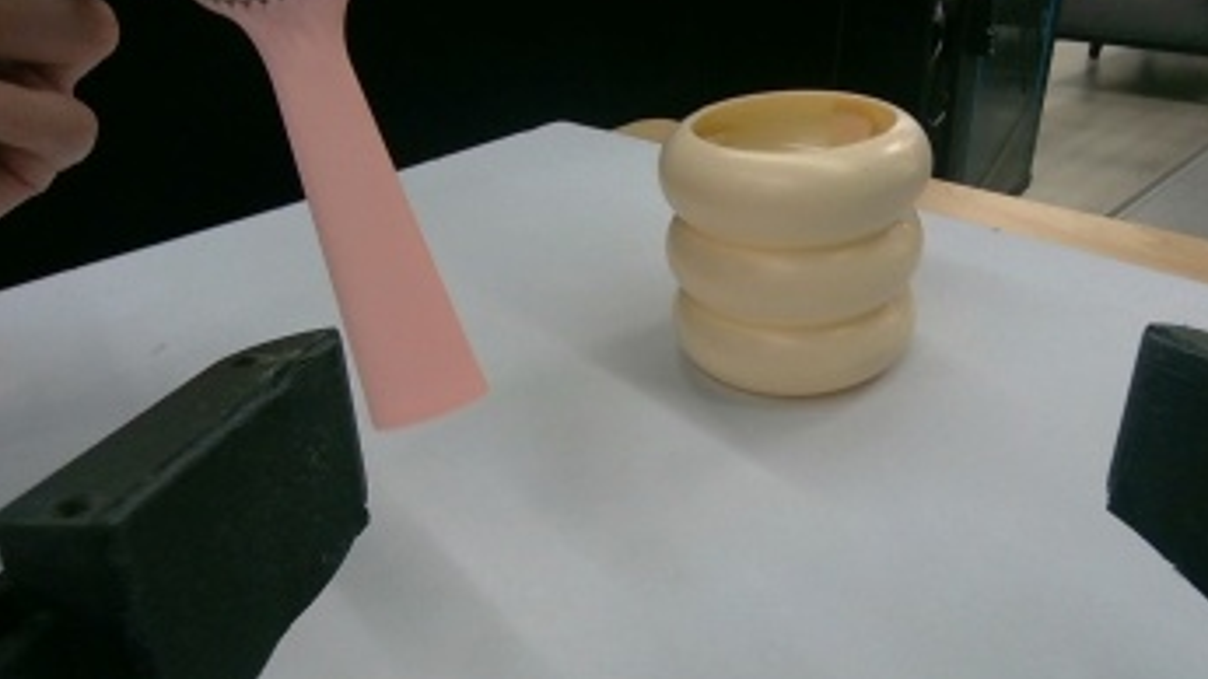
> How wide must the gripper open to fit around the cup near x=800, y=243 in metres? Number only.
0.098
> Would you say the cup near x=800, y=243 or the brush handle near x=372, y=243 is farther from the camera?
cup
